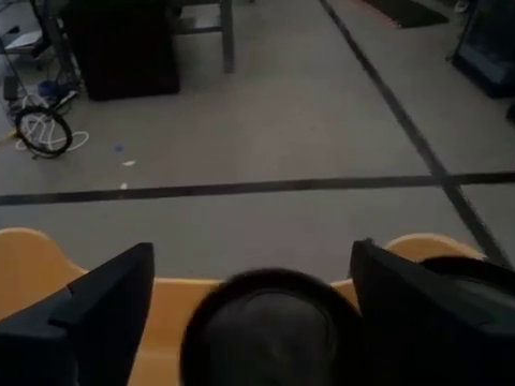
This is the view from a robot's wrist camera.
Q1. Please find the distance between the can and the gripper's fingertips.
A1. ~0.9 inches

